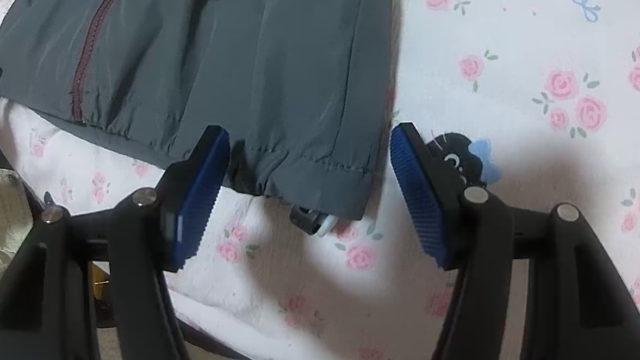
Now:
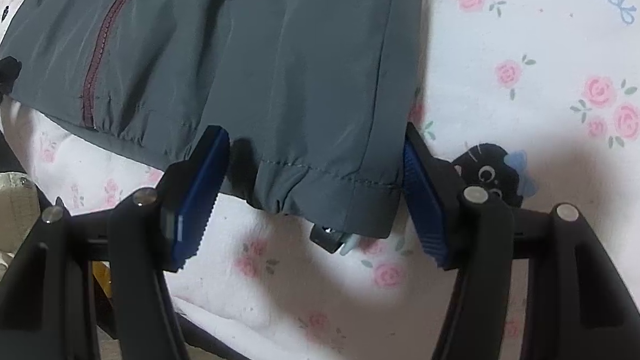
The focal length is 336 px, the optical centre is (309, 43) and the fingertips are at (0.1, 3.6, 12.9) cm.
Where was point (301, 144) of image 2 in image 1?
[280, 131]
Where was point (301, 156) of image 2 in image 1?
[280, 142]
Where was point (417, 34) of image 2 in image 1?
[384, 30]
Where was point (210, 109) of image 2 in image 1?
[194, 101]
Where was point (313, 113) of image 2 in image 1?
[287, 103]
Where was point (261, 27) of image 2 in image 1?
[241, 25]
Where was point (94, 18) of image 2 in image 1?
[83, 17]
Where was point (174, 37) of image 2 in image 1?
[160, 35]
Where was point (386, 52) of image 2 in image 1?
[357, 43]
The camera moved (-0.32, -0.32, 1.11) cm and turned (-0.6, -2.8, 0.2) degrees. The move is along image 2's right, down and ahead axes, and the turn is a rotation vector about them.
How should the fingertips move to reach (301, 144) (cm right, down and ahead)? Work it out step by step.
In image 1: (280, 131)
Lens distortion: small
With the camera's turn undone = (280, 131) rotated by (0.6, 2.8, -0.2) degrees = (297, 127)
Shift in y = 127 − 144 = -17 px
Pixels from centre = 127 − 43 = 84 px
Depth = (focal length × move down − pixels from centre × move ahead) ÷ shift = (336 × (-0.32) − 84 × 1.11) ÷ (-17) = (-107.52 − 93.24) ÷ (-17) = -200.76 ÷ (-17) = 11.8 cm
Right of the camera ≈ -0.3 cm
Down from the camera ≈ 3.7 cm
Offset = (right, down, depth) − fingertips = (-0.3, 3.7, 11.8) − (0.1, 3.6, 12.9) = (-0.4, 0.1, -1.1) cm
Would closing now pinch that exact spot? yes
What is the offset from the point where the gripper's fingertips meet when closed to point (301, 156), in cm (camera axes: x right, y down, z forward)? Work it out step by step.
In image 1: (280, 142)
Lens distortion: too large to triangulate
Depth ≈ 11.2 cm
Right of the camera = (x − centre x) × depth ÷ focal length = (301 − 309) × 11.2 ÷ 336 = -0.3 cm
Down from the camera = (y − centre y) × depth ÷ focal length = (156 − 43) × 11.2 ÷ 336 = 3.8 cm
Offset = (right, down, depth) − fingertips = (-0.3, 3.8, 11.2) − (0.1, 3.6, 12.9) = (-0.4, 0.2, -1.7) cm
Would closing now pinch that exact spot? yes
